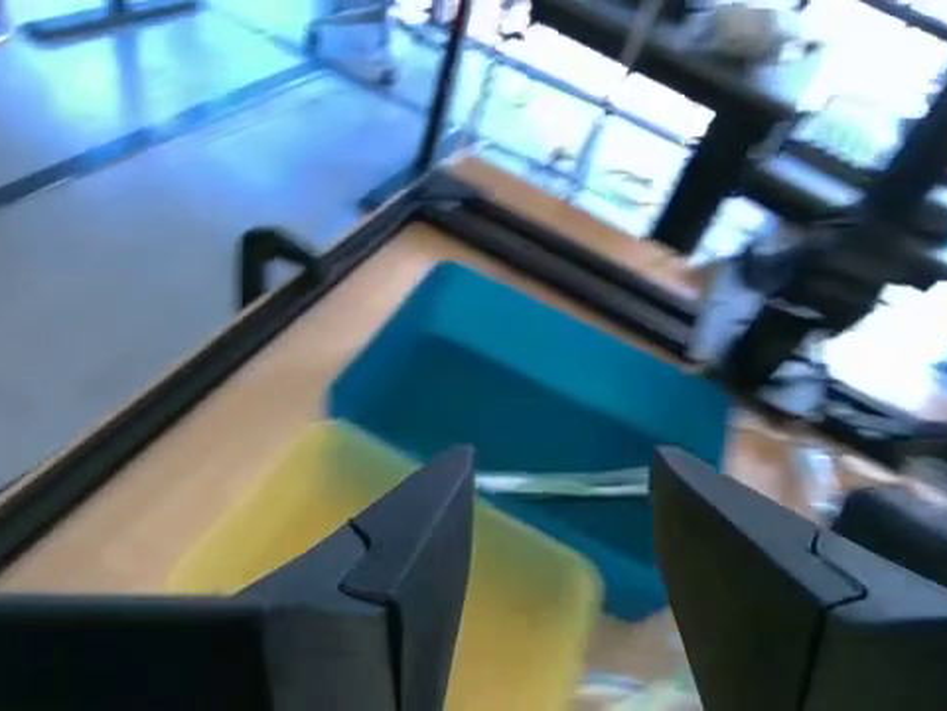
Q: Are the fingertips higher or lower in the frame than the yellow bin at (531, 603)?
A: higher
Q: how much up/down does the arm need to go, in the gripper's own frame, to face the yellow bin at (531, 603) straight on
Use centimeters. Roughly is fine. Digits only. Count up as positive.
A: -21
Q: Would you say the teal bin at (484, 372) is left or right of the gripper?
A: left
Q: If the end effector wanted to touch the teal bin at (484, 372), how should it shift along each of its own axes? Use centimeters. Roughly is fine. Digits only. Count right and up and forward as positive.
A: (-3, -13, 39)
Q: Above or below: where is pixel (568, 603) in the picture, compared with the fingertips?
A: below
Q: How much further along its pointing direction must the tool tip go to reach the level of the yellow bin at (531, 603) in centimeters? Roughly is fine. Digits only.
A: 22
